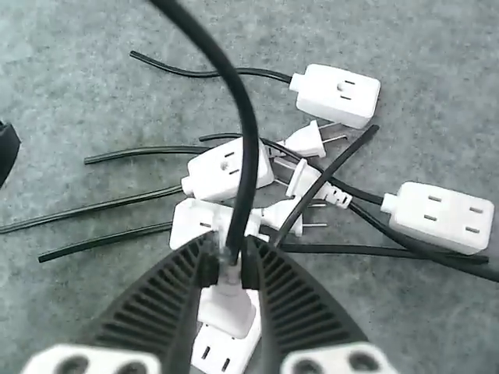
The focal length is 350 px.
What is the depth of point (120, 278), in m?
0.225
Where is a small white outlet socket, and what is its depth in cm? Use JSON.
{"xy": [213, 355], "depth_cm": 18.5}
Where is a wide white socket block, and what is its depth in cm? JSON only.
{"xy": [440, 216], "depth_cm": 19.7}
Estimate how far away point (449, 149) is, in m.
0.228
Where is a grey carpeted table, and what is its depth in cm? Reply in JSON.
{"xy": [70, 93], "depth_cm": 27.8}
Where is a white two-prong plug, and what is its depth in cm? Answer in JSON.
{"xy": [228, 306], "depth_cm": 13.0}
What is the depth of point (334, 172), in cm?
23.2
